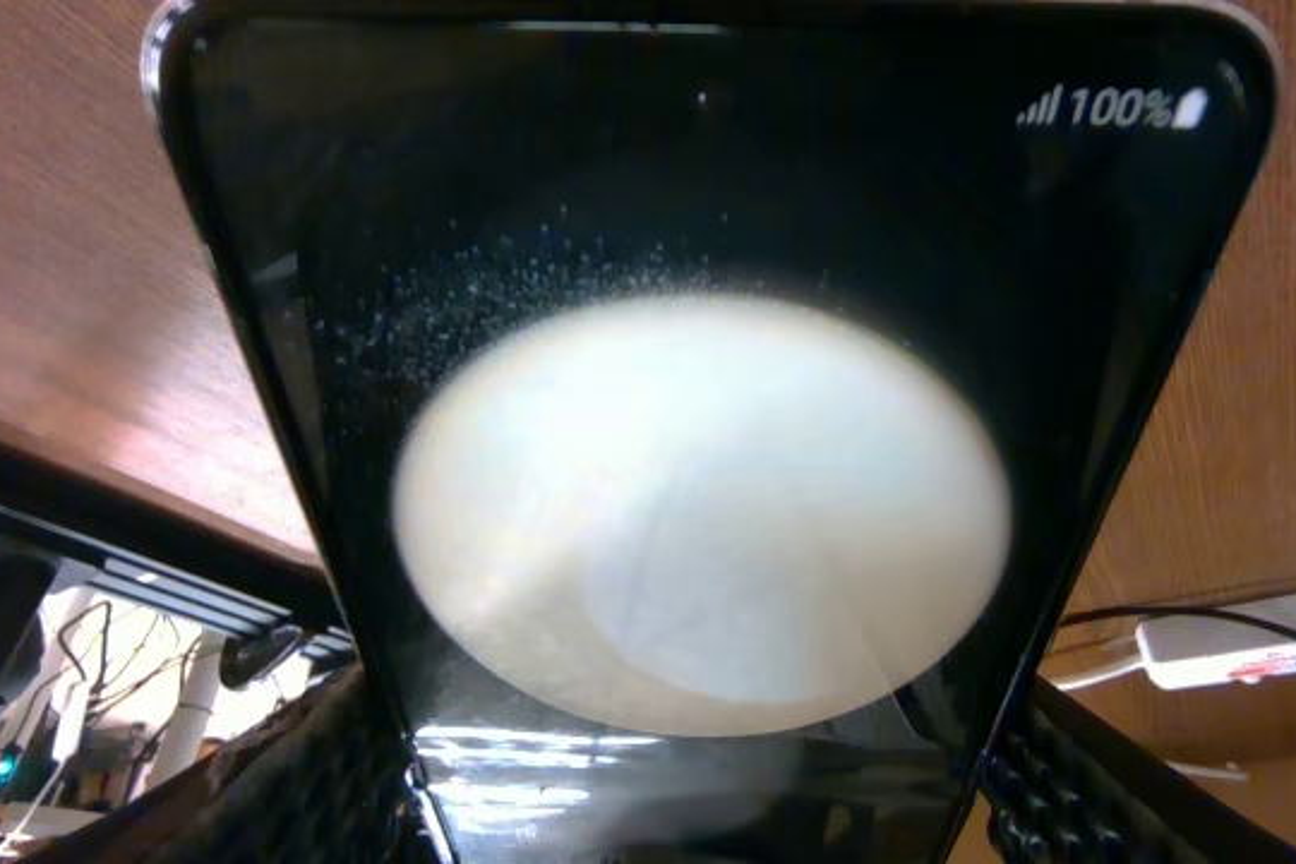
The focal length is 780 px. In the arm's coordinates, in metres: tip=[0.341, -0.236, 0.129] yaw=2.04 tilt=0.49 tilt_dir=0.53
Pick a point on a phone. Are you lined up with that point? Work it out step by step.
Phone: at (939, 171)
Where the gripper would land: (701, 709)
Gap right in the image ≈ 0.018 m
Gap up in the image ≈ 0.064 m
Image right, in the arm's axes = (cos(yaw), sin(yaw)) = (cos(2.04), sin(2.04)) = (-0.452, 0.892)
Image up, in the arm's axes = (-sin(yaw), cos(yaw)) = (-0.892, -0.452)
Move = gap right × image right + gap up × image up = 0.018 × (-0.452, 0.892) + 0.064 × (-0.892, -0.452) = (-0.065, -0.013) m
Target = tip + move = (0.341, -0.236) + (-0.065, -0.013) = (0.276, -0.249) m
Distance to move = √((-0.065)² + (-0.013)²) = 0.066 m
Lined up (within 0.02 m)? 0.066 ≥ 0.02, so no
